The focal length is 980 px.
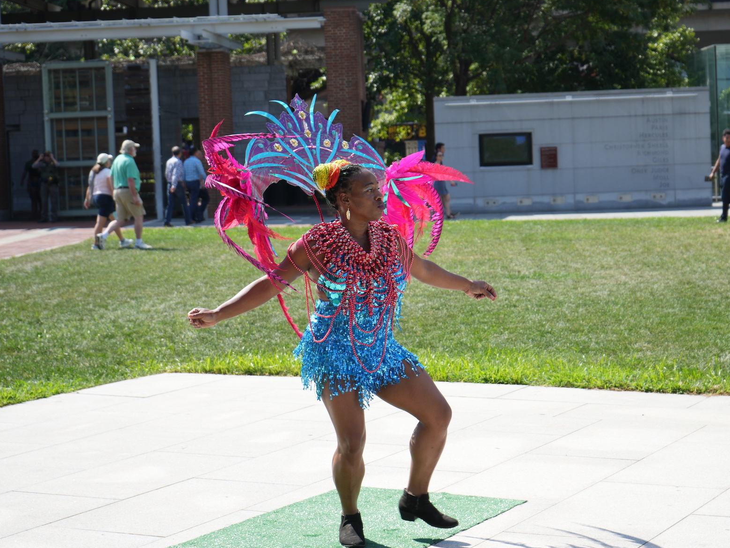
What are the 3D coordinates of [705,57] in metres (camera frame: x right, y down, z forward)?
(9.83, -6.25, 27.90)

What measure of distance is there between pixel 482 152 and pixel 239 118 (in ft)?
24.9

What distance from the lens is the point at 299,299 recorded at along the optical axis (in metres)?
12.6

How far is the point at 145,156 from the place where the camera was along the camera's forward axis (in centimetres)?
2824

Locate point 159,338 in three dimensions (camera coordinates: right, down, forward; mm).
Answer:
(-2184, 687, 10508)

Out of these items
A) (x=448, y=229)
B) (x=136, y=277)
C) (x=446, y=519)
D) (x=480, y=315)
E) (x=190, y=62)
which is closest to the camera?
(x=446, y=519)

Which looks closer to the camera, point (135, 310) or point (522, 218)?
point (135, 310)

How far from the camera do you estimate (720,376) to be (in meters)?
7.55

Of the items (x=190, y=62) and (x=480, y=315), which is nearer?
(x=480, y=315)

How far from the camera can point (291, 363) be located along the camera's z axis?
893 centimetres

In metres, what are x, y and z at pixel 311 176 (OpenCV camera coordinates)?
(-0.27, -0.49, 4.98)

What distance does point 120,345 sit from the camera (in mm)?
10208

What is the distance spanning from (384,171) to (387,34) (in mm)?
28604

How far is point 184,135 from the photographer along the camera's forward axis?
3794 centimetres

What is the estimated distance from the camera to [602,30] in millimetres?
31563

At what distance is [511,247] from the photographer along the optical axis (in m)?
16.3

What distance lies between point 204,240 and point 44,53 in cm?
3063

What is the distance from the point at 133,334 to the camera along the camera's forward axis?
35.1ft

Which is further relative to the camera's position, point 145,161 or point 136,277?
point 145,161

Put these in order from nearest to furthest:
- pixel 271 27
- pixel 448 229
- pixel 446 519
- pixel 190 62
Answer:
pixel 446 519 → pixel 448 229 → pixel 271 27 → pixel 190 62

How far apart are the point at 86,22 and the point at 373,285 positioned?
75.2ft

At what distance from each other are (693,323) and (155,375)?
17.2ft

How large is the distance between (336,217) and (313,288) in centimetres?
39
